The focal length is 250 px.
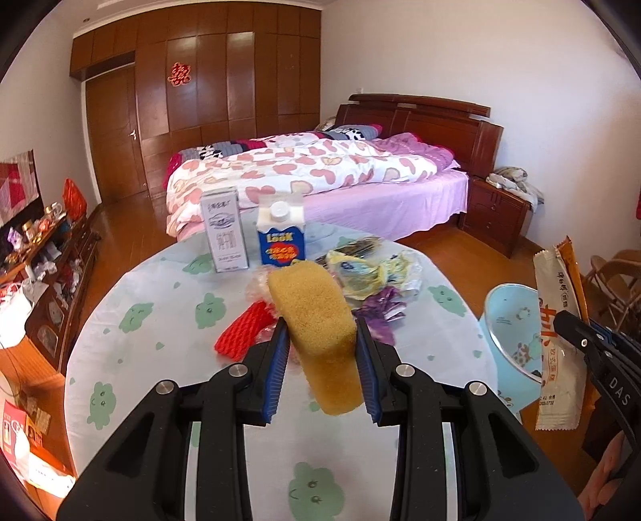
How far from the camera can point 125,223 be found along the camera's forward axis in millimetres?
2050

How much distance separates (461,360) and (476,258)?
1.584m

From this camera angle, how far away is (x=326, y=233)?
468mm

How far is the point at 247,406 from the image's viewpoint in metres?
0.062

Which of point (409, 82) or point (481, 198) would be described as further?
point (409, 82)

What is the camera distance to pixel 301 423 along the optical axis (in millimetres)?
193

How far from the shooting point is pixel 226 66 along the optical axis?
2.290 m

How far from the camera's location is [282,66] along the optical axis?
268.0cm

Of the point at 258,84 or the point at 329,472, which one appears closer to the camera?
the point at 329,472

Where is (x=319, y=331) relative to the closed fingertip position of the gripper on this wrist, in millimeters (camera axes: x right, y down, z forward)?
(-1, -6, -27)

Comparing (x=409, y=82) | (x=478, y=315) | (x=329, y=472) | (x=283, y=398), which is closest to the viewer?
(x=329, y=472)

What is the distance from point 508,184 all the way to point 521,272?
2.165 feet

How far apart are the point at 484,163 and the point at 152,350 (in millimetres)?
2190

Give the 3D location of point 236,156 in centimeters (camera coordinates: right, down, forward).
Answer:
(-53.3, -67.3, 138.4)

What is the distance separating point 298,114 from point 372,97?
1.320 metres

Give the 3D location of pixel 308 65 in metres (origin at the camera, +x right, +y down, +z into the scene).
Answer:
(-0.191, -3.011, 2.861)

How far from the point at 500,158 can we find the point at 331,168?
5.261 feet

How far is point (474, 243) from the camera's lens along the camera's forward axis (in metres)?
1.670

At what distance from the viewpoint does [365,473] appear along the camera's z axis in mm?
147

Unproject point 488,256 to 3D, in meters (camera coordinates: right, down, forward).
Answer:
(1.227, -0.051, 1.522)

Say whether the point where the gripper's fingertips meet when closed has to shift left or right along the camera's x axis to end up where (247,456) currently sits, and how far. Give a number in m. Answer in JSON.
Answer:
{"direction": "left", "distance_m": 0.064}

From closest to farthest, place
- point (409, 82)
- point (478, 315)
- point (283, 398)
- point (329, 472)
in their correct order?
point (329, 472) < point (283, 398) < point (478, 315) < point (409, 82)

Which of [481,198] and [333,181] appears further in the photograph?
[481,198]

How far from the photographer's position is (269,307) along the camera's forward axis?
0.266 meters

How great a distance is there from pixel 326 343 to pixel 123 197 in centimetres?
404.6

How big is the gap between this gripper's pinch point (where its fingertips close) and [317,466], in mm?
138

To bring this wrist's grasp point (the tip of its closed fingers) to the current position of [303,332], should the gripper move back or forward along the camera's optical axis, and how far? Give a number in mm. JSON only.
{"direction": "back", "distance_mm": 28}
